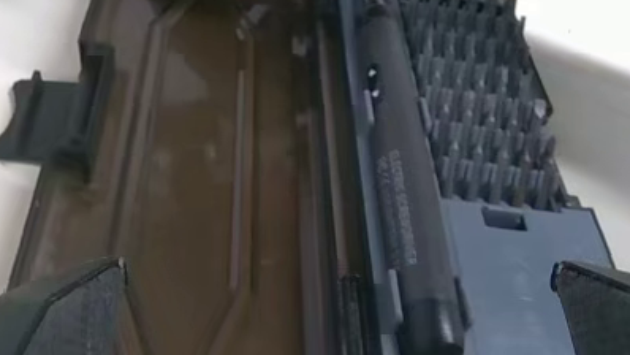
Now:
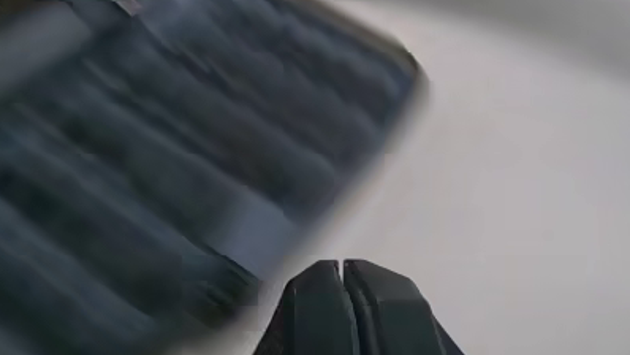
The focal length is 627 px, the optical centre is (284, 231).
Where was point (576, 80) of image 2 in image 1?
out of view
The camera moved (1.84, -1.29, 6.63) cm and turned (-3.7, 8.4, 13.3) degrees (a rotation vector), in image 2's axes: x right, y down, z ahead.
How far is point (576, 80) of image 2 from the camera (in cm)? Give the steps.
Match in image 1: out of view, so can't triangulate
Depth by eye: about 17.7 cm
